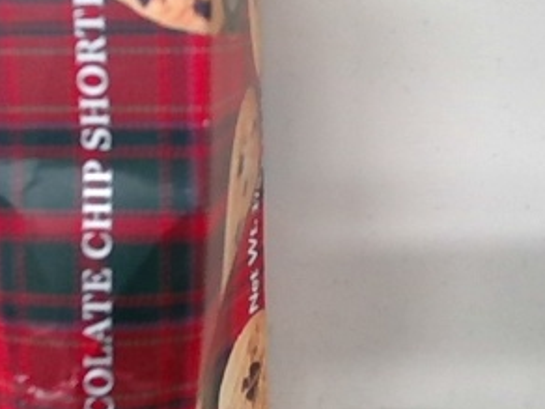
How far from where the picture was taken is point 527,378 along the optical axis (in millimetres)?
201

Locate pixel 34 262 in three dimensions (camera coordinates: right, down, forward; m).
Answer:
(-0.033, 0.008, 0.097)

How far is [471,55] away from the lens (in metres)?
0.18

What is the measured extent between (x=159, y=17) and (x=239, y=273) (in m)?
0.06

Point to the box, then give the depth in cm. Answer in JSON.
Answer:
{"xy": [122, 245], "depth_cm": 9.8}

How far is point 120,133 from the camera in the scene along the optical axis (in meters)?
0.10

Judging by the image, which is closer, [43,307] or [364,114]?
[43,307]

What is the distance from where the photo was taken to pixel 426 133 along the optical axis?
18.7 cm

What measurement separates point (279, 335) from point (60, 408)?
0.10 meters

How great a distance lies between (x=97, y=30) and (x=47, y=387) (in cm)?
4.9

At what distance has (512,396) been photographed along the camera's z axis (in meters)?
0.20

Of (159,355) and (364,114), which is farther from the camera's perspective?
(364,114)

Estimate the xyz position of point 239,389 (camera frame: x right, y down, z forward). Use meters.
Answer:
(-0.007, 0.037, 0.143)

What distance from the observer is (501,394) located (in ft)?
0.66

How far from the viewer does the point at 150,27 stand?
0.10m

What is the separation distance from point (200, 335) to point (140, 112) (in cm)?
3.3

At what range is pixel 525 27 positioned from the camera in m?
0.18
